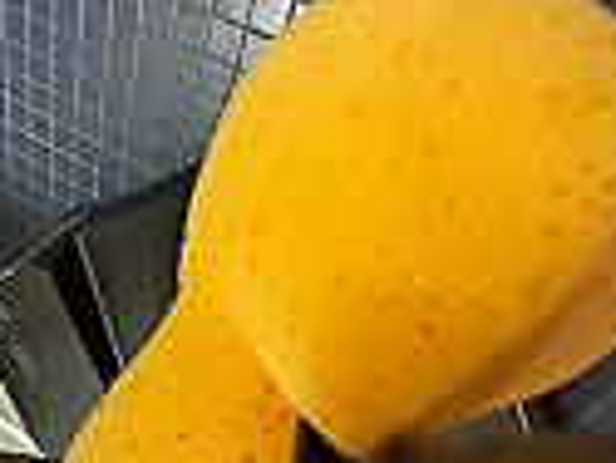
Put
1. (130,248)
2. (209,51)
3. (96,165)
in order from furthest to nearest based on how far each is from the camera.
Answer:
(96,165) > (209,51) > (130,248)

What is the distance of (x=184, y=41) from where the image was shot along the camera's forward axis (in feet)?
1.853

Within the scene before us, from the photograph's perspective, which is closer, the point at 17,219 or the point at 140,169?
the point at 140,169

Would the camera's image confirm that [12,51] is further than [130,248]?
Yes

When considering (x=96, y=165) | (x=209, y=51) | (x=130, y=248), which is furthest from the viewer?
(x=96, y=165)

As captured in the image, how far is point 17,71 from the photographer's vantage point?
686 millimetres

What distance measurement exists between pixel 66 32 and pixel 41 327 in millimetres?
445

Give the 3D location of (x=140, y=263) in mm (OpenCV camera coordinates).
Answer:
(-177, 34, 438)

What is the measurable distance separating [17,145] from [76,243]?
1.427 feet

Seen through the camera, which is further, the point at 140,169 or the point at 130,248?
the point at 140,169

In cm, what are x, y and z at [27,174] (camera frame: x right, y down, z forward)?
(-54.5, -11.0, 78.3)

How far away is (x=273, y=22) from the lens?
51.9 cm

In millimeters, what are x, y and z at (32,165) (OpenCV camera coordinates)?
(-523, -127, 767)

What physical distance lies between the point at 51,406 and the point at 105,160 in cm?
39.0

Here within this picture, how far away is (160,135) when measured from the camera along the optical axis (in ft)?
2.101

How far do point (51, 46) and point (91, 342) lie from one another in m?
0.480

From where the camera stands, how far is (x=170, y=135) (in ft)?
2.078

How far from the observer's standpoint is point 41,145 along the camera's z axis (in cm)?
73.8

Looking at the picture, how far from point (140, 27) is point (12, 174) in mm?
451

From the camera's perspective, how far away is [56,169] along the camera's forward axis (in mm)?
749

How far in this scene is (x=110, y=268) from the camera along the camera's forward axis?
18.16 inches

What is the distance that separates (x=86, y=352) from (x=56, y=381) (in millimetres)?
91

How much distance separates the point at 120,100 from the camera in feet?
2.100
